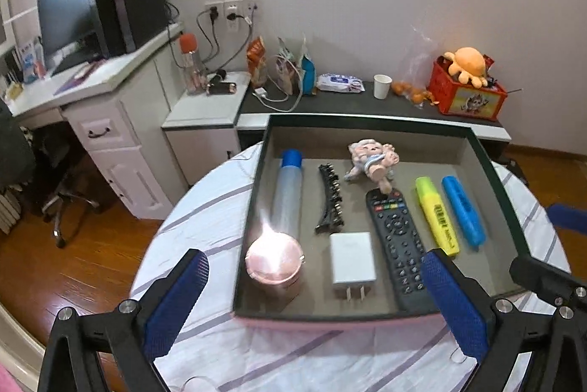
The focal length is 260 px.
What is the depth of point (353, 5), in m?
0.865
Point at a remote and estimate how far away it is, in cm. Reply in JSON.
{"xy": [397, 246], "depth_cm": 23.8}
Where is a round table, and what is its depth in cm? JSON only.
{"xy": [303, 367], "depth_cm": 17.7}
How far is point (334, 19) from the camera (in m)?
0.915
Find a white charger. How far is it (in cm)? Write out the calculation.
Pixel: (352, 263)
Endpoints: (330, 267), (375, 264)
Size in pixels = √((375 − 330)² + (267 − 264)²) = 45 px
Physical size ≈ 4.0 cm
Depth = focal length × physical size ÷ size in pixels = 260 × 4.0 ÷ 45 = 23.1 cm
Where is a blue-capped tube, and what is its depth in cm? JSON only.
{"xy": [288, 193], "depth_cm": 27.1}
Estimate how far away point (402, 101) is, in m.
1.019
